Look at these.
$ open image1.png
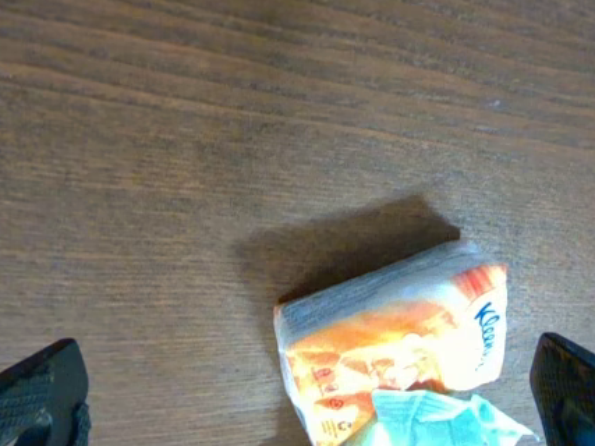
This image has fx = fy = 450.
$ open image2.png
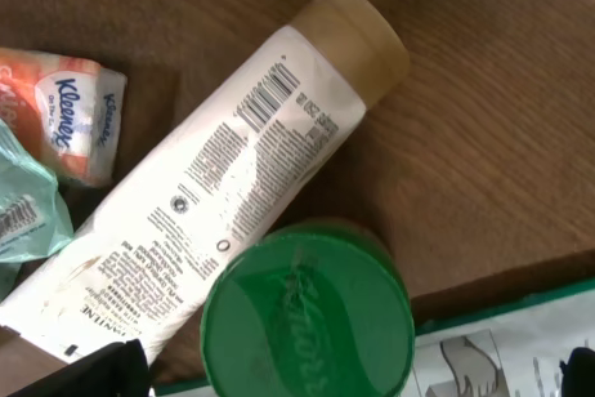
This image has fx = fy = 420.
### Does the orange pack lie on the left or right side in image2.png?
Left.

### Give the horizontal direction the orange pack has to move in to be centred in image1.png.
Left.

